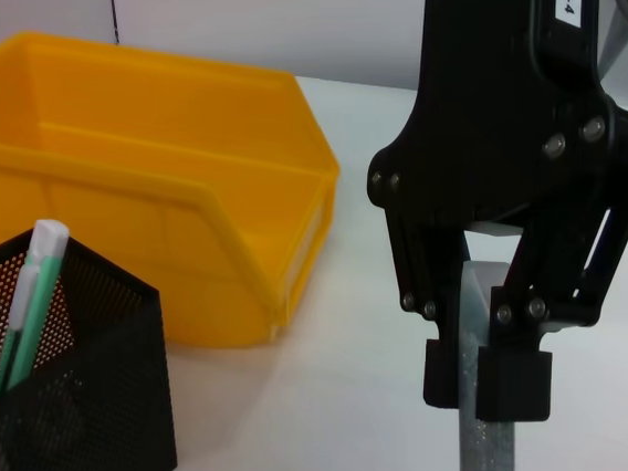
Compare the depth of point (176,207) and the pen holder at (71,414). Which is farther?
A: the pen holder at (71,414)
B: point (176,207)
B: point (176,207)
If you measured from the camera, would the trash can at (154,160) or point (8,230) be closer?
A: the trash can at (154,160)
B: point (8,230)
B: point (8,230)
How far is point (556,381) from me, looking through this camera?
A: 380 mm
B: 658 mm
A: 380 mm
What's nearer the camera in this picture, the green-and-white stick at (30,293) or point (105,115)?
A: point (105,115)
B: the green-and-white stick at (30,293)
B: the green-and-white stick at (30,293)
Which of these is closer to the viewer: point (320,272) or point (200,52)?
A: point (200,52)
B: point (320,272)
B: point (320,272)
If I drew a straight line from the pen holder at (71,414) to the trash can at (154,160), how long would it be?
A: 160 mm
B: 242 mm
B: 242 mm
Camera-to-point (541,400) range?
A: 378 mm
B: 182 mm
B: 182 mm
